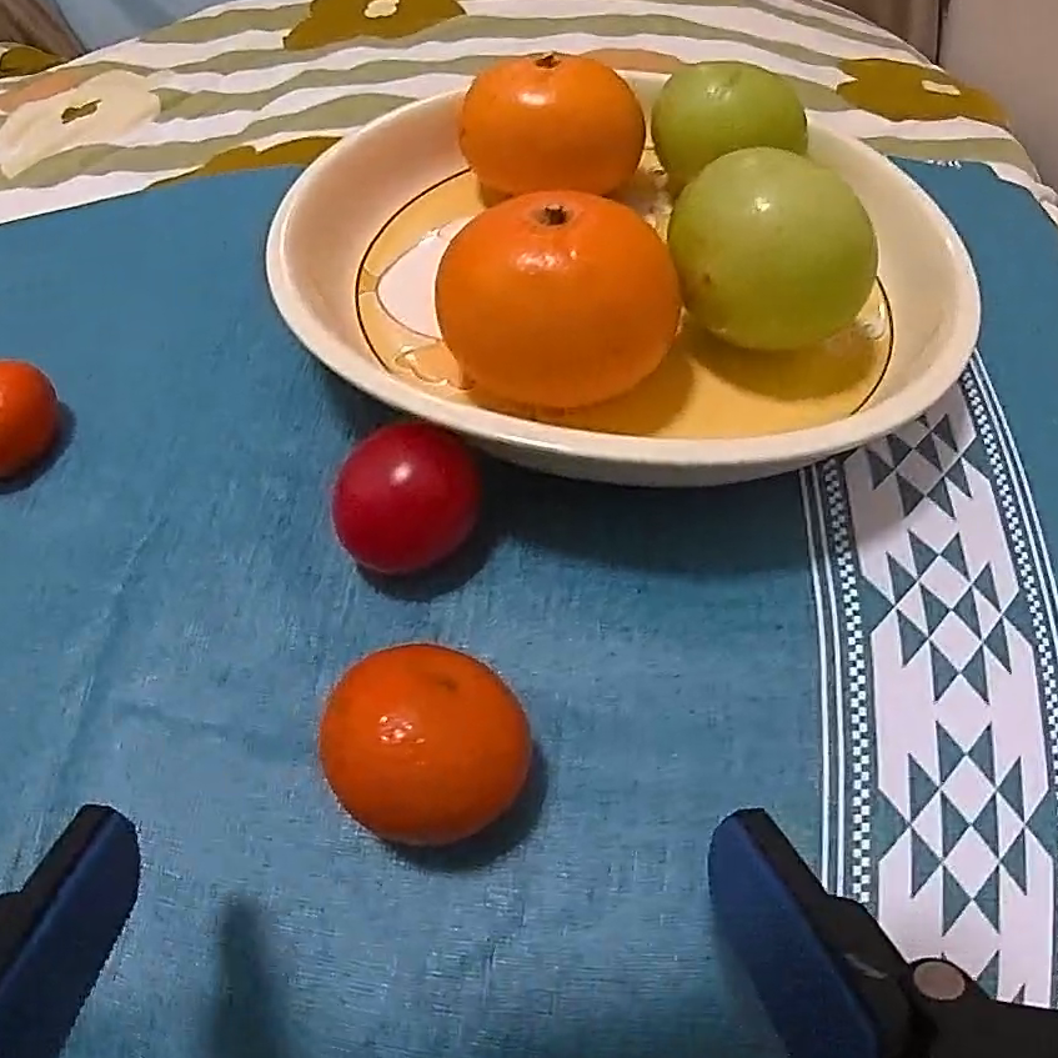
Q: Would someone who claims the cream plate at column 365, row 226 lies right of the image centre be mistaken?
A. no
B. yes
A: B
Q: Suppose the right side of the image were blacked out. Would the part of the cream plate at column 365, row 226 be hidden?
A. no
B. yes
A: A
